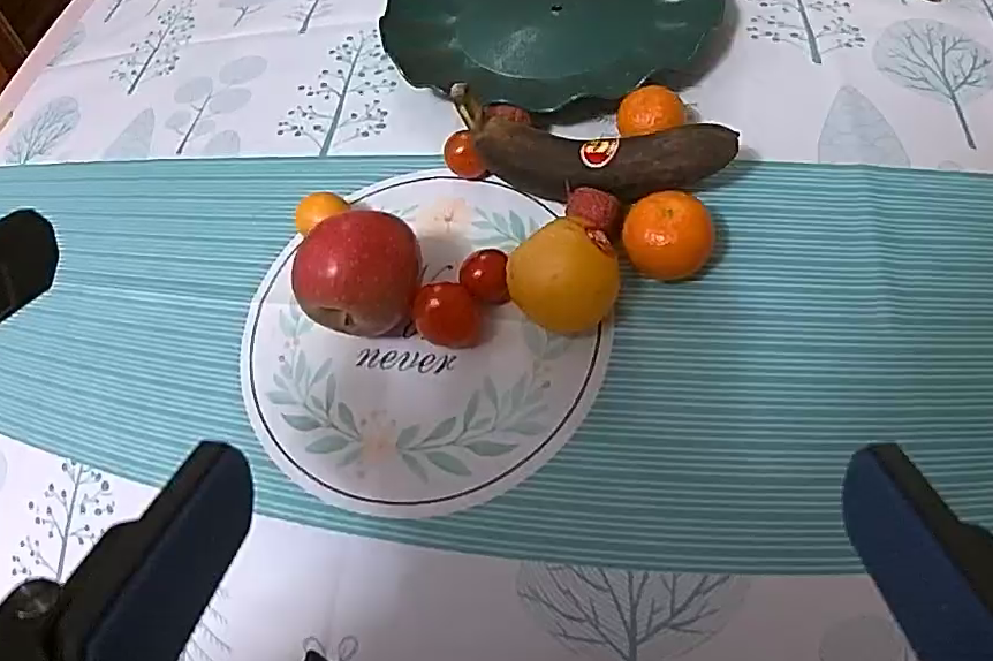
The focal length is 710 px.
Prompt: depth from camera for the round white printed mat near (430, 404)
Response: The round white printed mat near (430, 404) sits about 33.3 cm away.

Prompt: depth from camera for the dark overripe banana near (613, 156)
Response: The dark overripe banana near (613, 156) sits about 36.4 cm away.

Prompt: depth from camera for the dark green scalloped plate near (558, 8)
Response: The dark green scalloped plate near (558, 8) sits about 48.4 cm away.

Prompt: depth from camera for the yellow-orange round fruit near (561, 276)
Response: The yellow-orange round fruit near (561, 276) sits about 31.7 cm away.

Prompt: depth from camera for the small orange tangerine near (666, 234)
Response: The small orange tangerine near (666, 234) sits about 33.4 cm away.

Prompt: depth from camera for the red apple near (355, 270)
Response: The red apple near (355, 270) sits about 31.6 cm away.

